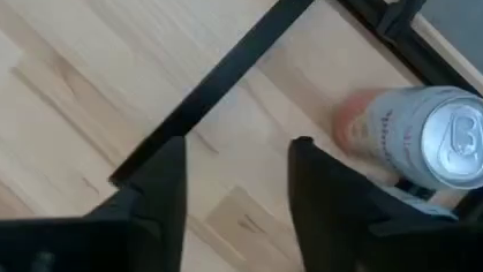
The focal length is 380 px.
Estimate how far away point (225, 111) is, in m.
0.33
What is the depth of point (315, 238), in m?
0.09
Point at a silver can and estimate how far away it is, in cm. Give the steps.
Pixel: (432, 129)
Edge pixels: (423, 88), (423, 186)
Apparent size = 186 - 88 = 98 px
True size ~ 6.0 cm
Distance = focal length * true size / apparent size = 380 * 6.0 / 98 = 23.3 cm
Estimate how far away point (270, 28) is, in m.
0.29
